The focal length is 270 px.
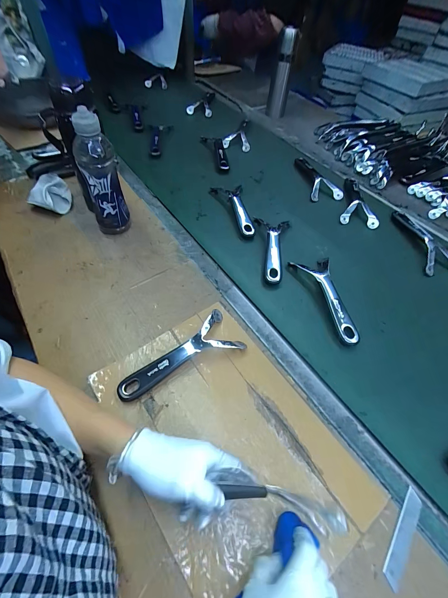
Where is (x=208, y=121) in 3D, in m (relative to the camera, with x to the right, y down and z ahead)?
(-0.060, -0.677, 1.045)

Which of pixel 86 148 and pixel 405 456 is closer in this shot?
pixel 405 456

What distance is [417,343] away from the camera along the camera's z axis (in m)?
0.48

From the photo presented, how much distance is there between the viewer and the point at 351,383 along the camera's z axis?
0.42m

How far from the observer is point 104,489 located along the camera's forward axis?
1.113ft

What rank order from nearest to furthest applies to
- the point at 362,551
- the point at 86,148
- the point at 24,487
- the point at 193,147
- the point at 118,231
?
the point at 24,487, the point at 362,551, the point at 86,148, the point at 118,231, the point at 193,147

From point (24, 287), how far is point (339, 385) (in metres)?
0.58

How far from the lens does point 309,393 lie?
0.42m

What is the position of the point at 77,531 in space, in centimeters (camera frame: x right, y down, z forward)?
(-12.1, 19.2, 22.7)

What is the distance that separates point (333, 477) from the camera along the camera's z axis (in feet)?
1.16

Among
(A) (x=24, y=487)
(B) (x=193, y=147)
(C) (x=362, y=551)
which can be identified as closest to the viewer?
(A) (x=24, y=487)

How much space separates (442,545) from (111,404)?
0.45m

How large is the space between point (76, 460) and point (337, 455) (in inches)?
12.63

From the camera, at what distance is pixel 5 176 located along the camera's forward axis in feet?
2.32

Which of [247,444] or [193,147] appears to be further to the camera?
[193,147]

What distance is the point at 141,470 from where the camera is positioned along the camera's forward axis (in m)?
0.28

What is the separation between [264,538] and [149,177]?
0.78 m

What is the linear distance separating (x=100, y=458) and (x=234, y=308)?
29.9cm

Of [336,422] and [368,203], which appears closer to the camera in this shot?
[336,422]

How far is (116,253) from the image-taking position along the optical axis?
572 millimetres

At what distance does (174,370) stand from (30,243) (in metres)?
0.46

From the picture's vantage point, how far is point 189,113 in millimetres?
1015

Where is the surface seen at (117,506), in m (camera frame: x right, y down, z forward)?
(-0.128, 0.249, 0.330)
